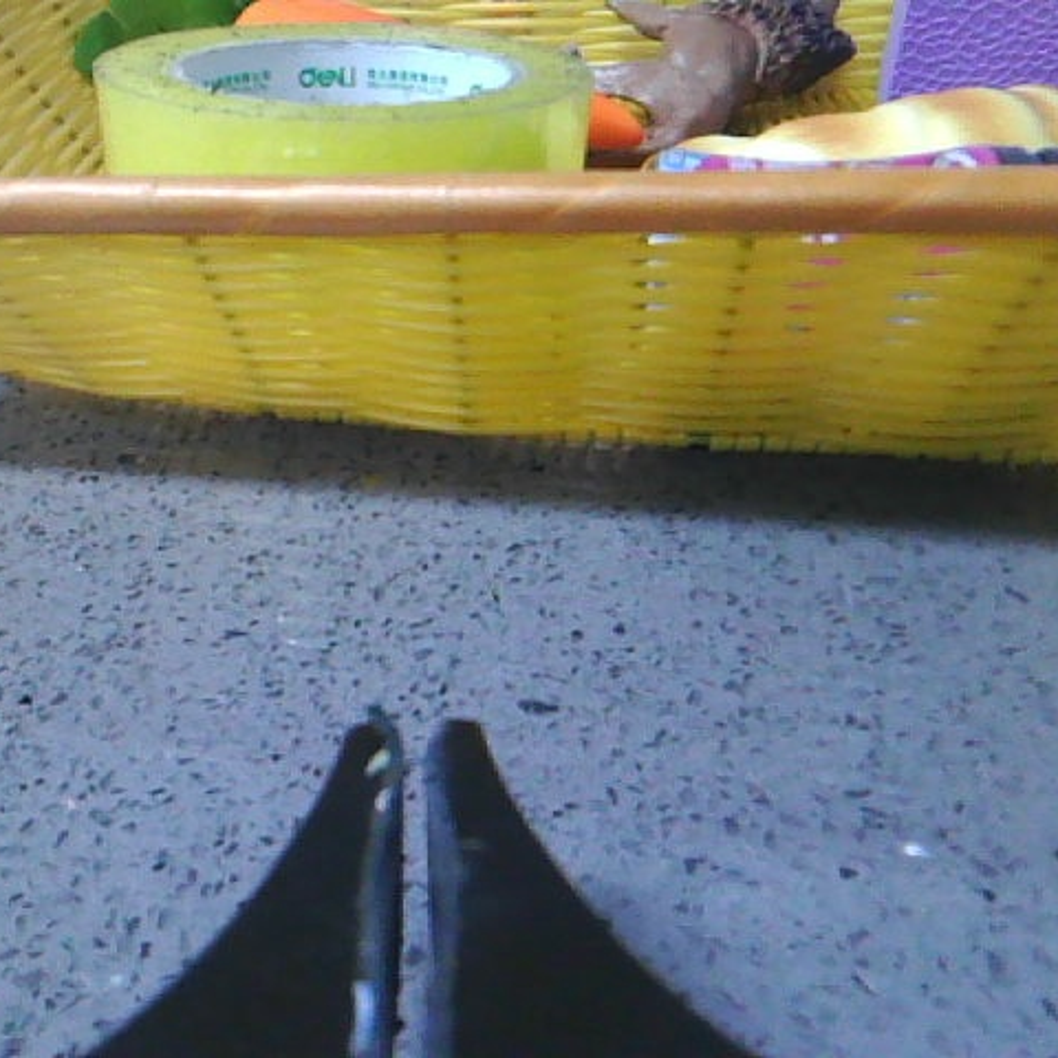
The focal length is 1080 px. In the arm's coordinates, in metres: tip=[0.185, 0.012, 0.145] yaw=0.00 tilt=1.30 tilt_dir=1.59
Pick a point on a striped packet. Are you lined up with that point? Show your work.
Striped packet: pixel (878, 137)
Going straight down, the gripper lands at: (432, 990)
Offset right in the image ≈ 0.110 m
Offset up in the image ≈ 0.165 m
Image right, in the arm's axes = (cos(yaw), sin(yaw)) = (cos(0.00), sin(0.00)) = (1.000, 0.000)
Image up, in the arm's axes = (-sin(yaw), cos(yaw)) = (0.000, 1.000)
Move = offset right × image right + offset up × image up = 0.110 × (1.000, 0.000) + 0.165 × (0.000, 1.000) = (0.110, 0.165) m
Target = tip + move = (0.185, 0.012) + (0.110, 0.165) = (0.295, 0.177) m
Length of the move = √(0.110² + 0.165²) = 0.198 m
Lined up (within 0.02 m)? 0.198 ≥ 0.02, so no
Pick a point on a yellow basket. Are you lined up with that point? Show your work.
Yellow basket: pixel (415, 307)
Going straight down, the gripper lands at: (432, 990)
Offset right in the image ≈ 0.005 m
Offset up in the image ≈ 0.096 m
Image right, in the arm's axes = (cos(yaw), sin(yaw)) = (cos(0.00), sin(0.00)) = (1.000, 0.000)
Image up, in the arm's axes = (-sin(yaw), cos(yaw)) = (0.000, 1.000)
Move = offset right × image right + offset up × image up = 0.005 × (1.000, 0.000) + 0.096 × (0.000, 1.000) = (0.005, 0.096) m
Target = tip + move = (0.185, 0.012) + (0.005, 0.096) = (0.190, 0.108) m
Length of the move = √(0.005² + 0.096²) = 0.096 m
Lined up (within 0.02 m)? 0.096 ≥ 0.02, so no
